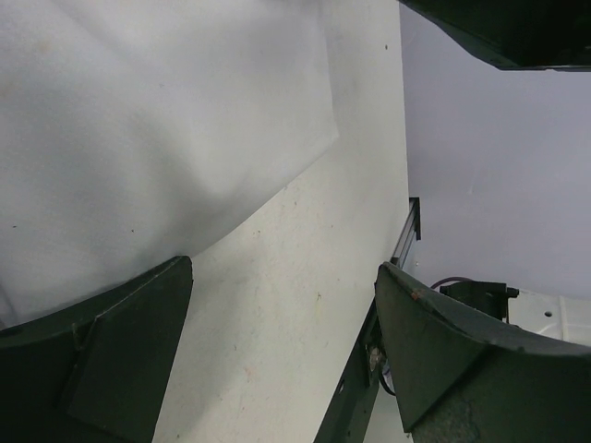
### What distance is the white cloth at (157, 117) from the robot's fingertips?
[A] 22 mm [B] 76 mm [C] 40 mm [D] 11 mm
B

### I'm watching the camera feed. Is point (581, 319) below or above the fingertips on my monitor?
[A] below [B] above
A

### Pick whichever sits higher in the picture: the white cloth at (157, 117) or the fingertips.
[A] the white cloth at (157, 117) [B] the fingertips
A

